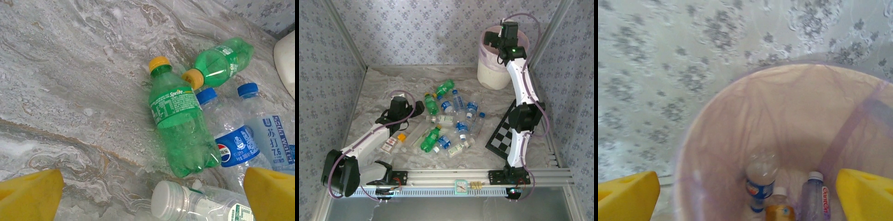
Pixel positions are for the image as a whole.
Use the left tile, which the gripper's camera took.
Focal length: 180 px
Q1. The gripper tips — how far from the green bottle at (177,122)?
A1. About 120 mm

